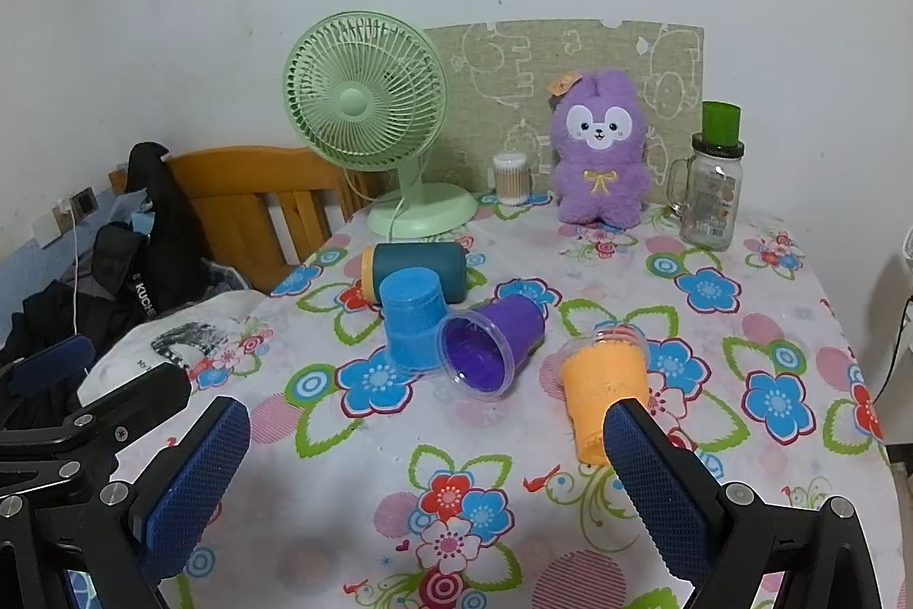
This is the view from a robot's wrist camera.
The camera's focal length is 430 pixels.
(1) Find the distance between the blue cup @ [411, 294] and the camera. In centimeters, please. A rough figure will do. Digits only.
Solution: 35
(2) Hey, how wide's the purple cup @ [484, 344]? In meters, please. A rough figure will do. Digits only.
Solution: 0.07
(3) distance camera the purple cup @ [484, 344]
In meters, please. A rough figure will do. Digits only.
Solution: 0.35
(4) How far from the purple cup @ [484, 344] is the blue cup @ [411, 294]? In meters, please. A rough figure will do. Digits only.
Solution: 0.07
